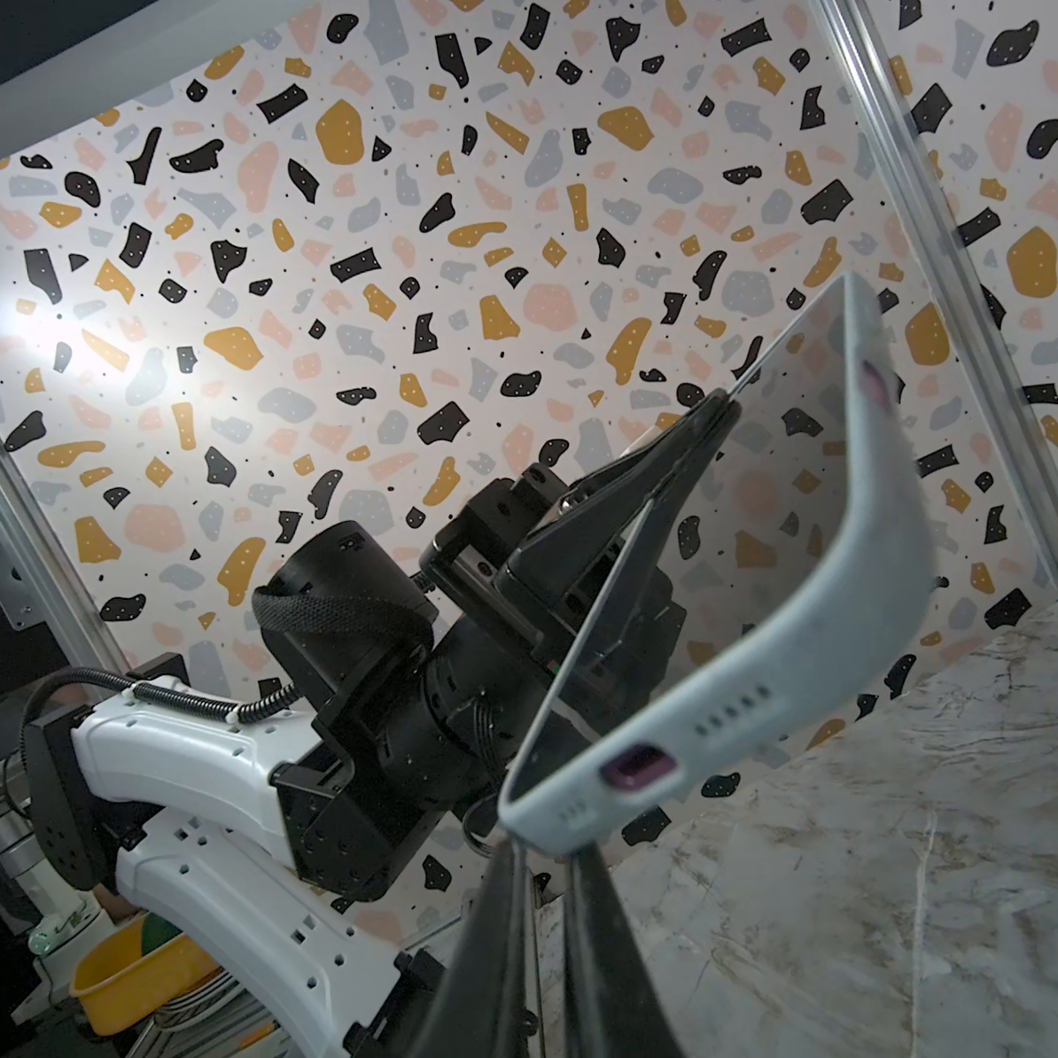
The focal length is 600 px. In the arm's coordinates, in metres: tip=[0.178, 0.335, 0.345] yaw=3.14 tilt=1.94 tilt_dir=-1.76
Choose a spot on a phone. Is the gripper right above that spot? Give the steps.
Phone: pixel (750, 662)
Spot straight below the gripper: (539, 866)
Gap right in the image ≈ 0.035 m
Gap up in the image ≈ -0.035 m, ignoring height (the point only appears above the landing spot because of the viewpoint)
Image right, in the arm's axes = (cos(yaw), sin(yaw)) = (cos(3.14), sin(3.14)) = (-1.000, 0.002)
Image up, in the arm's axes = (-sin(yaw), cos(yaw)) = (-0.002, -1.000)
Move = gap right * image right + gap up * image up = 0.035 * (-1.000, 0.002) + (-0.035) * (-0.002, -1.000) = (-0.035, 0.035) m
Goal = tip + move = (0.178, 0.335) + (-0.035, 0.035) = (0.143, 0.370) m
Length of the move = sqrt((-0.035)^2 + 0.035^2) = 0.049 m
Lined up (within 0.02 m)? 0.049 >= 0.02, so no
